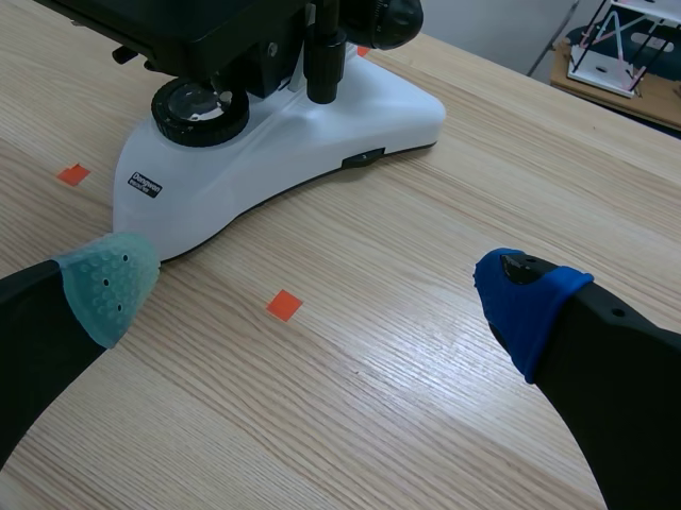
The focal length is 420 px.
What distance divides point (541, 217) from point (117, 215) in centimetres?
34.5

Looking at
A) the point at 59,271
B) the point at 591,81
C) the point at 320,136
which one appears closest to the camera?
the point at 59,271

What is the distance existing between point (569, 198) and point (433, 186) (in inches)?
5.22

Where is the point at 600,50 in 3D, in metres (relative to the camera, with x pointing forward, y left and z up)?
(1.032, -0.637, 0.510)

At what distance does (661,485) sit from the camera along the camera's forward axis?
65 mm

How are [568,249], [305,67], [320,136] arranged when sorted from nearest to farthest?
1. [305,67]
2. [320,136]
3. [568,249]

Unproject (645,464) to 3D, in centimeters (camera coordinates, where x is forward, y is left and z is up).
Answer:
(6.8, -4.9, -3.5)

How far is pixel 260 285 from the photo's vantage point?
12.20 inches

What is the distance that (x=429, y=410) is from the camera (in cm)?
27.5

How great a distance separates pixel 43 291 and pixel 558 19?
1567 mm

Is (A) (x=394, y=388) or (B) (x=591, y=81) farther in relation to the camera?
(B) (x=591, y=81)

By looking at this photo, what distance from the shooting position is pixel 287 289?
1.018ft

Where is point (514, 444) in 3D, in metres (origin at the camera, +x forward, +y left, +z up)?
(0.270, -0.109, -0.126)

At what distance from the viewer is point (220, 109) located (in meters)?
0.278

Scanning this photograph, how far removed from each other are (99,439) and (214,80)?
239 millimetres

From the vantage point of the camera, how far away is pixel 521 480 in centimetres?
25.9

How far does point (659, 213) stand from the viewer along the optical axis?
394 millimetres

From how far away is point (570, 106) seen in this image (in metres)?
0.467

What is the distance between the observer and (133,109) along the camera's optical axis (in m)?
0.390

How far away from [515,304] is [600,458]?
0.115ft

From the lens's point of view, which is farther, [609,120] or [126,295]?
[609,120]

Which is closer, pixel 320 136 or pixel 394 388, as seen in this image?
pixel 394 388

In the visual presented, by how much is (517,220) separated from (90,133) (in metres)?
0.390
